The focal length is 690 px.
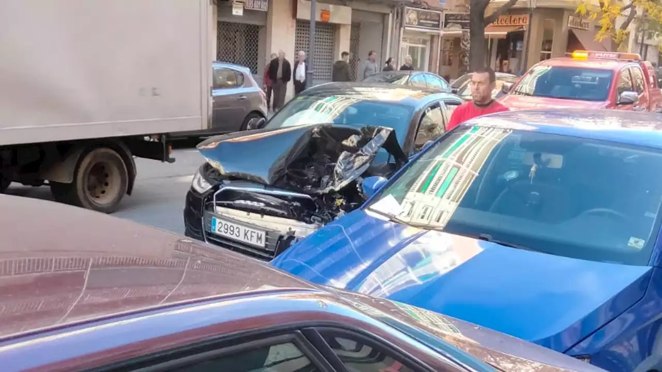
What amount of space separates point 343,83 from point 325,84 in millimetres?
252

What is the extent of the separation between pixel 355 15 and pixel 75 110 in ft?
63.2

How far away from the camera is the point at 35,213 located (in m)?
1.94

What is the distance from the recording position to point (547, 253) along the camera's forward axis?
3.42m

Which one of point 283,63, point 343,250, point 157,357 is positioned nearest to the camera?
point 157,357

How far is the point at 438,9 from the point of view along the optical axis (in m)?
29.3

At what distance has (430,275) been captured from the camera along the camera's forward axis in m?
3.22

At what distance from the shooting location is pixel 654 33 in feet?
108

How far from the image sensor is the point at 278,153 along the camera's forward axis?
545 cm

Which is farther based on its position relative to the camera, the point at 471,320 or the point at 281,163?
the point at 281,163

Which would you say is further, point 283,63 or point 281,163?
point 283,63

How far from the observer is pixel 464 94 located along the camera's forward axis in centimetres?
1611

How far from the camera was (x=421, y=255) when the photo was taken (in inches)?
135

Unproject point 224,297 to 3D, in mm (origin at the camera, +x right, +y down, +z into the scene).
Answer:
(-232, 243, 1502)

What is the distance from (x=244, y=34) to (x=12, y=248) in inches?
803

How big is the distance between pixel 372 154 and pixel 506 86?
847 cm

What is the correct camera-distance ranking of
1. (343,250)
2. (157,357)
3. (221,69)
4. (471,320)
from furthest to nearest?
(221,69) → (343,250) → (471,320) → (157,357)

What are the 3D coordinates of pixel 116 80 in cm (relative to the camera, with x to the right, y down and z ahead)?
(-230, -113, 738)

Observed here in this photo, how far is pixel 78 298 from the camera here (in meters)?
1.37

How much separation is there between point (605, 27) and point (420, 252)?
27.2 meters

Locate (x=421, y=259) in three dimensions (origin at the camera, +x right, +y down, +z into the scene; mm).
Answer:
(446, 359, 3379)

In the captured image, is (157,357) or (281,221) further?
(281,221)

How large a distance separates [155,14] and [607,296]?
610 cm
